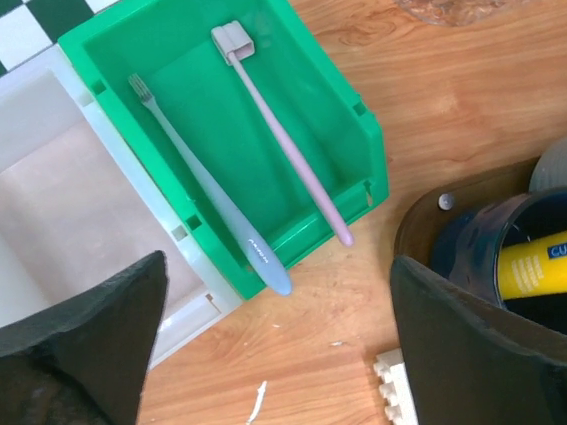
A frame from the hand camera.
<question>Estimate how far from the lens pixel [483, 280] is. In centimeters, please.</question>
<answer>22.2cm, roughly.</answer>
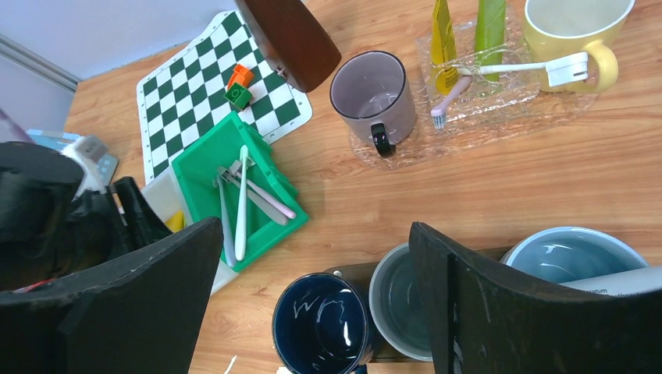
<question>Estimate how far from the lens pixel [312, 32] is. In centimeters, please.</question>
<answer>46.0cm, roughly.</answer>
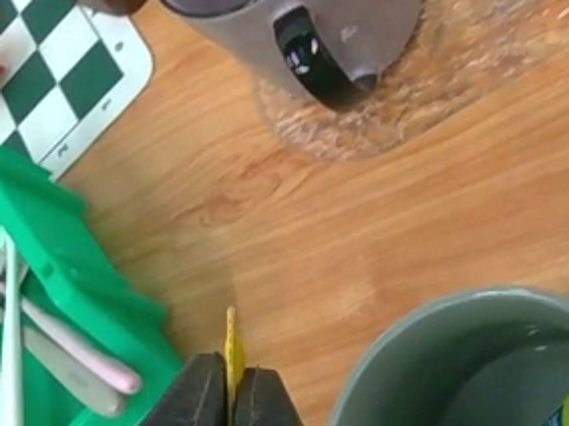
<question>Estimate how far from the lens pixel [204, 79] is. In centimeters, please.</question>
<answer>44.7cm, roughly.</answer>
